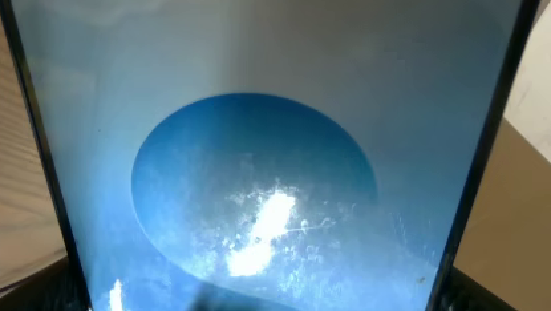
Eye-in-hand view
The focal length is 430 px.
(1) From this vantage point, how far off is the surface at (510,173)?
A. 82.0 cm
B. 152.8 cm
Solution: A
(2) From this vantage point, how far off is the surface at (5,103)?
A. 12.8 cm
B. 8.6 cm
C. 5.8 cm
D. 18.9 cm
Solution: D
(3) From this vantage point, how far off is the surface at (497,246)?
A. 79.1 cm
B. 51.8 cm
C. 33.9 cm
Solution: A
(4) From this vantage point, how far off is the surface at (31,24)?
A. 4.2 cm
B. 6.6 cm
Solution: B
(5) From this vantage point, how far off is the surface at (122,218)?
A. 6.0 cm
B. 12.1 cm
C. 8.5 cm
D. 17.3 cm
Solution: C
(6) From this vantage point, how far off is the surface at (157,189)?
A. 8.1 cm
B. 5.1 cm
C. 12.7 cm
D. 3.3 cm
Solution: A
